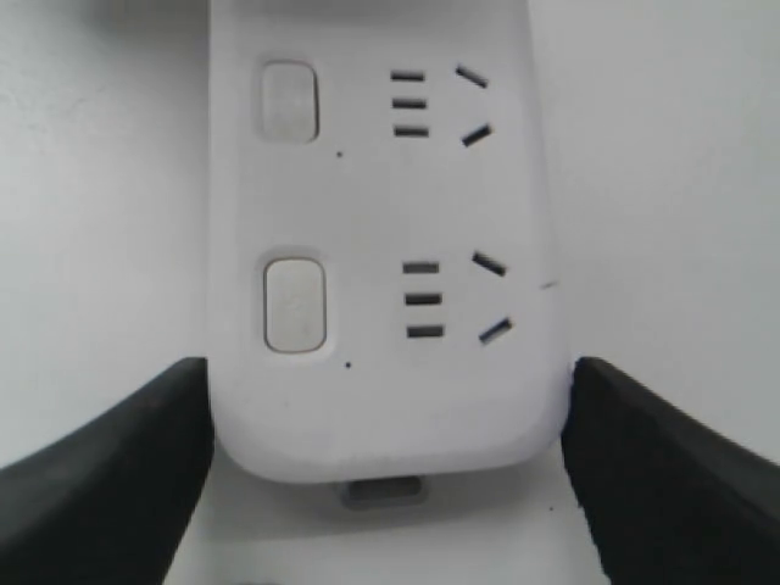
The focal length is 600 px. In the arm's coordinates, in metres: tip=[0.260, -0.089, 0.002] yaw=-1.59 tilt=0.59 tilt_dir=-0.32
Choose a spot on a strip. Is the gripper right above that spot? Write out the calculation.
Strip: at (379, 390)
Spot straight below the gripper: (396, 425)
Offset right in the picture ≈ -0.005 m
Offset up in the picture ≈ 0.007 m
Picture right, in the arm's axes = (cos(yaw), sin(yaw)) = (cos(-1.59), sin(-1.59)) = (-0.019, -1.000)
Picture up, in the arm's axes = (-sin(yaw), cos(yaw)) = (1.000, -0.019)
Move = offset right * picture right + offset up * picture up = -0.005 * (-0.019, -1.000) + 0.007 * (1.000, -0.019) = (0.007, 0.005) m
New position = tip + move = (0.260, -0.089) + (0.007, 0.005) = (0.267, -0.084) m
Distance to move = sqrt(0.007^2 + 0.005^2) = 0.009 m
Lined up (within 0.02 m)? 0.009 < 0.02, so yes
